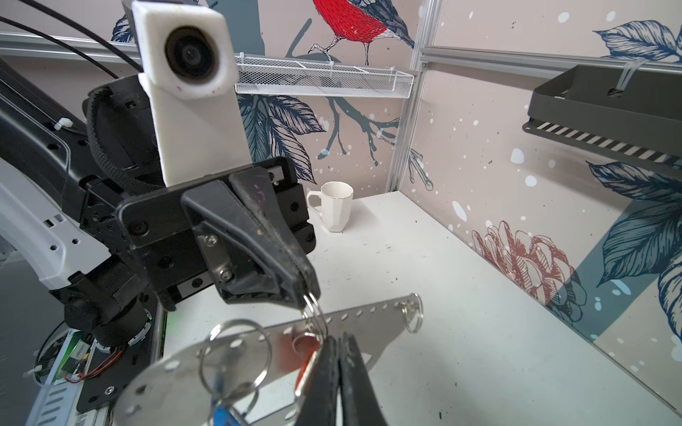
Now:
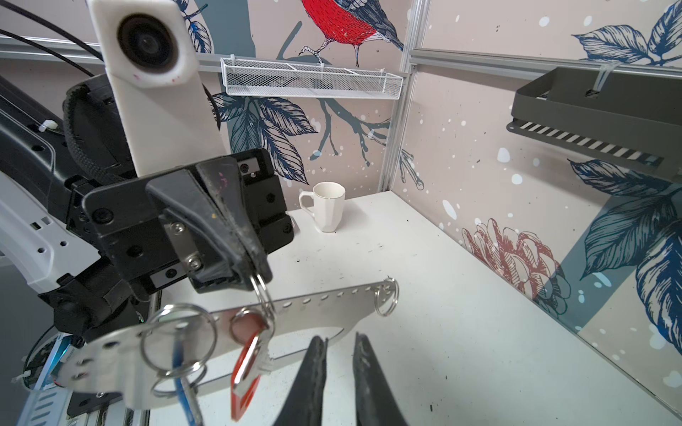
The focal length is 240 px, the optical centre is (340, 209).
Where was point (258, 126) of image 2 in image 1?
[266, 125]
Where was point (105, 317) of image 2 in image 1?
[114, 315]
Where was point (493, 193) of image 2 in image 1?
[506, 195]
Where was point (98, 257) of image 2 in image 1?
[108, 255]
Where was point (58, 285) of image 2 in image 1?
[69, 283]
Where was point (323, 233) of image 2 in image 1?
[330, 233]
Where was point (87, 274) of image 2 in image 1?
[97, 272]
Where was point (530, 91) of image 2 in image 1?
[548, 90]
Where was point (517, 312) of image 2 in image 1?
[529, 319]
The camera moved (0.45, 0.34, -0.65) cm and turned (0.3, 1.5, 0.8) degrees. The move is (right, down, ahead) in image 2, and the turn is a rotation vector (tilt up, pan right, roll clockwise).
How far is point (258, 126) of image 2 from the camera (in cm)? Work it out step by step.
Match in image 1: (266, 125)
Lens distortion: small
Corrected for the turn = (266, 125) rotated by (-0.3, -1.5, -0.8) degrees = (258, 127)
Disparity in y = 127 - 126 = 1 px, too small to triangulate
Depth by eye ≈ 64.3 cm
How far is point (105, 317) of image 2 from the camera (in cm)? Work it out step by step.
Match in image 1: (114, 315)
Lens distortion: small
Corrected for the turn = (114, 315) rotated by (-0.3, -1.5, -0.8) degrees = (103, 323)
Disparity in y = 323 - 317 = 6 px, too small to triangulate
Depth by eye ≈ 31.2 cm
